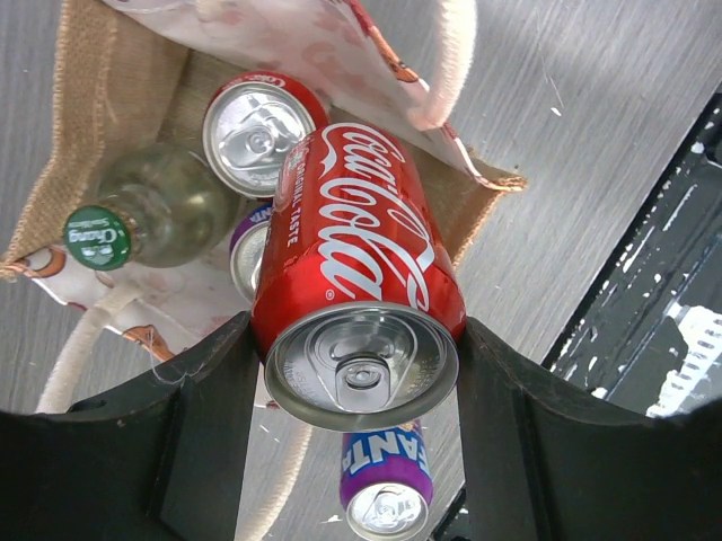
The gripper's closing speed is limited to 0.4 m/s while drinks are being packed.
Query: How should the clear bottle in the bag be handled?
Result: Grip it gently around the body
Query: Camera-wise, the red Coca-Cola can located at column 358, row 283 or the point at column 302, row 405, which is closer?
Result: The red Coca-Cola can located at column 358, row 283 is nearer the lens.
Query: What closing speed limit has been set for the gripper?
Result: The gripper's closing speed is limited to 0.4 m/s.
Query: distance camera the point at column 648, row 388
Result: Roughly 38.9 cm from the viewpoint.
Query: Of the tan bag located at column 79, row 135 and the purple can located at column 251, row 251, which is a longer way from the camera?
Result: The purple can is further.
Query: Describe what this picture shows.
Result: A black gripper holds a red Coca-Cola can above an open tan bag with drinks in it, and a purple Fanta can stands outside the bag on a grey surface.
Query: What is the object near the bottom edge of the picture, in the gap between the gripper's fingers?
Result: A purple Fanta can
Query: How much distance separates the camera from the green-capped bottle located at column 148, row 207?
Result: I'd say 18.9 cm.
